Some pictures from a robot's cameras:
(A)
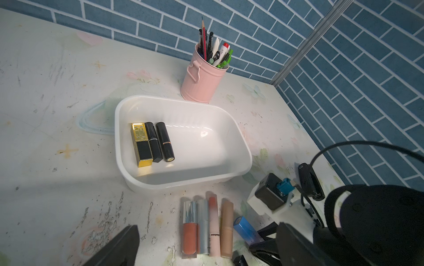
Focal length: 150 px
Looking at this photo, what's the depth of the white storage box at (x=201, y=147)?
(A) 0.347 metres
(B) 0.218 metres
(A) 0.347 metres
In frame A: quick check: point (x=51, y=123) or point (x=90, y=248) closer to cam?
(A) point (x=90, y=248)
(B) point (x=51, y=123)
(A) point (x=90, y=248)
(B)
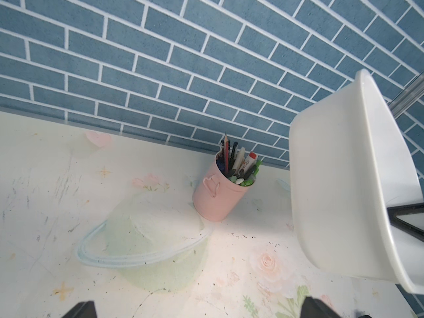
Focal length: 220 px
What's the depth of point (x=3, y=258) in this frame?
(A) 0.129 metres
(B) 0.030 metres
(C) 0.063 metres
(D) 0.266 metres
(D) 0.266 metres
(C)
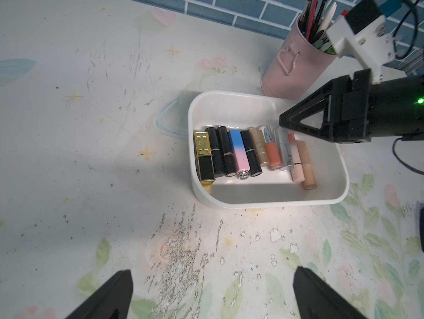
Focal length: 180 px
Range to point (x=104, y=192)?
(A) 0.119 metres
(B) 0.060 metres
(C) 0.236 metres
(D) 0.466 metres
(C) 0.236 metres
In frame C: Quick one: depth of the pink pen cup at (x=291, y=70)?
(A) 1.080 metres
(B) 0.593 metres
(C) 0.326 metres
(C) 0.326 metres
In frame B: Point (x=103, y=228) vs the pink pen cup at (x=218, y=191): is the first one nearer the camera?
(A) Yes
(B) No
(A) Yes
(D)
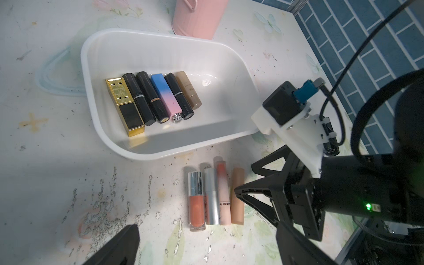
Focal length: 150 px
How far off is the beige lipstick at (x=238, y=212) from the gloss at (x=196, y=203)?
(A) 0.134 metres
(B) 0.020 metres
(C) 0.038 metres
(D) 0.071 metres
(D) 0.071 metres
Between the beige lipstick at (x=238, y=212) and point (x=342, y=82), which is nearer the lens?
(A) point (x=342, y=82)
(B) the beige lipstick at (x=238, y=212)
(B) the beige lipstick at (x=238, y=212)
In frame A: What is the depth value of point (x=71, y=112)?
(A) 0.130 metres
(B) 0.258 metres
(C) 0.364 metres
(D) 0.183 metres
(B) 0.258 metres
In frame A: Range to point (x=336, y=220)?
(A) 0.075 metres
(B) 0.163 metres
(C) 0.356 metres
(B) 0.163 metres
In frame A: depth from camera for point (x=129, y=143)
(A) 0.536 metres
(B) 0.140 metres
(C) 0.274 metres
(C) 0.274 metres
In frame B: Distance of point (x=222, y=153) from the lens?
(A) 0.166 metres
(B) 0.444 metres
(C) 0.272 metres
(B) 0.444 metres
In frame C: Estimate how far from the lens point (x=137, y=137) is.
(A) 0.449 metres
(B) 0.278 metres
(B) 0.278 metres
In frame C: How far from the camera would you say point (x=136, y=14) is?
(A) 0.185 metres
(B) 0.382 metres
(B) 0.382 metres
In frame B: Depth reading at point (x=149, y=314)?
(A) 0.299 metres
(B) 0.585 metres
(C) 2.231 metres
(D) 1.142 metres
(A) 0.299 metres
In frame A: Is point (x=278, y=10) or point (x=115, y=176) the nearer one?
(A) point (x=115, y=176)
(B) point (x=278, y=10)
(A) point (x=115, y=176)
